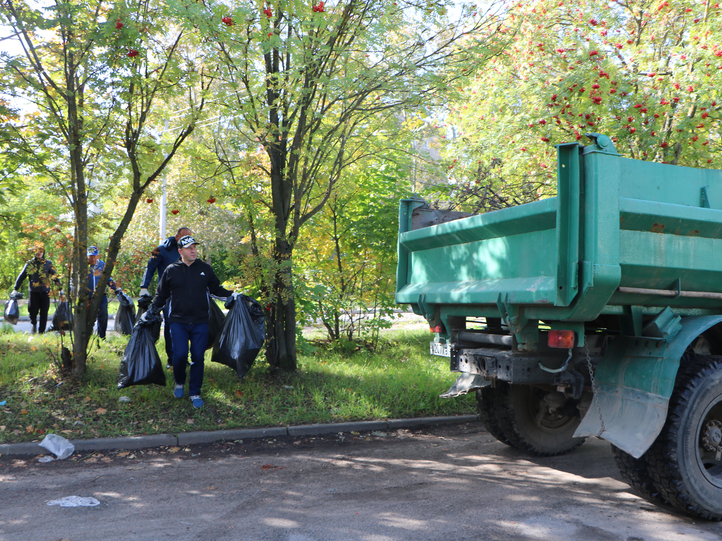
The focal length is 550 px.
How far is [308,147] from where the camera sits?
6554 millimetres

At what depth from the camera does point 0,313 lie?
16.3 m

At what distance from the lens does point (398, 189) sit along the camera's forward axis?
937 cm

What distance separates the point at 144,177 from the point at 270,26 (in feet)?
7.73

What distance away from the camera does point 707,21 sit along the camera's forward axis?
6.66 m

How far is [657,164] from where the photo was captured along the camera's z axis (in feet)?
11.8

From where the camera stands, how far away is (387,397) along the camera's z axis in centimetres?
638

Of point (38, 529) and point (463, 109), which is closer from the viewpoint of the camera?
point (38, 529)

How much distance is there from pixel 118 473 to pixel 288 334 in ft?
9.52

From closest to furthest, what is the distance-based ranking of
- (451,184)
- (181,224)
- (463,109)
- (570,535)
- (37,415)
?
1. (570,535)
2. (37,415)
3. (451,184)
4. (463,109)
5. (181,224)

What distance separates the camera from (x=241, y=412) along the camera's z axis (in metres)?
5.74

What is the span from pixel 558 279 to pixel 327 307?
574 centimetres

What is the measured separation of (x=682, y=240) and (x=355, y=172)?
5126 mm

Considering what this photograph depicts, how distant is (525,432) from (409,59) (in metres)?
4.21

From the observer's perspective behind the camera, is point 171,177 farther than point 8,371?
Yes

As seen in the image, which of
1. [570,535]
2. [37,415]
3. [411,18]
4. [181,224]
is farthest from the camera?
[181,224]

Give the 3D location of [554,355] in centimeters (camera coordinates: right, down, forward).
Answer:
(138, 61, 390)

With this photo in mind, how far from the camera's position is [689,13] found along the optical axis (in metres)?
7.19

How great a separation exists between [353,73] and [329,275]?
151 inches

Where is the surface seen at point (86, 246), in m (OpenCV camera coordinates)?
(-3.11, -0.28, 6.20)

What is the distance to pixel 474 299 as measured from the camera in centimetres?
390

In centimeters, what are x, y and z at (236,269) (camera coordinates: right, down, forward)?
(-156, -1, 683)
